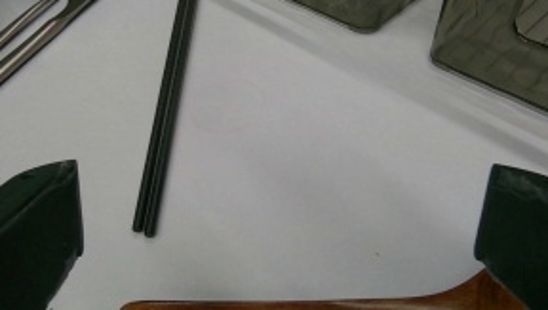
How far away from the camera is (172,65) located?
23.6 cm

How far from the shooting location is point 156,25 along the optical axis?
26.7cm

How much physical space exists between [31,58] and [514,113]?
0.277 metres

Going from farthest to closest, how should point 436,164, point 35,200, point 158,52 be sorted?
point 158,52, point 436,164, point 35,200

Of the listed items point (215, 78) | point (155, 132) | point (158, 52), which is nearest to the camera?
point (155, 132)

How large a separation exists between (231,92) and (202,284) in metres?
0.105

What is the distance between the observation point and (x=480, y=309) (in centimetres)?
13.3

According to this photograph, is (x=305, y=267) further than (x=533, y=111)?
No

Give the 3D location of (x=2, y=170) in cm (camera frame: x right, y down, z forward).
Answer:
(-13.7, 0.8, 19.6)

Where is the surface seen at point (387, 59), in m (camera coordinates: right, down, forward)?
(0.060, -0.051, 0.228)

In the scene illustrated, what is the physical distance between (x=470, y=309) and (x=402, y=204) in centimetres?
4.8

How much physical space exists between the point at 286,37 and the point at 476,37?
100 millimetres

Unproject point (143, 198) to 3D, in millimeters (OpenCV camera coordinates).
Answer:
(-58, 19, 179)

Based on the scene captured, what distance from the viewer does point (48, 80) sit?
0.239m

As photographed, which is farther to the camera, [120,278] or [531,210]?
[120,278]

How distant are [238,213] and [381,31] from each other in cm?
14.3

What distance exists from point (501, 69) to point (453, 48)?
2.4cm

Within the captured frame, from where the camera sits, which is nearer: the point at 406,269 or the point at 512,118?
the point at 406,269

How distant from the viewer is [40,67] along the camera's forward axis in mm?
248

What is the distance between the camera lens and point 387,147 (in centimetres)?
19.0

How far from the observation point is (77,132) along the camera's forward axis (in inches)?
8.26

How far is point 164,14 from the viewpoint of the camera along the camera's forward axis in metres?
0.275

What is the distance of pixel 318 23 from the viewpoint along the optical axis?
25.4 centimetres
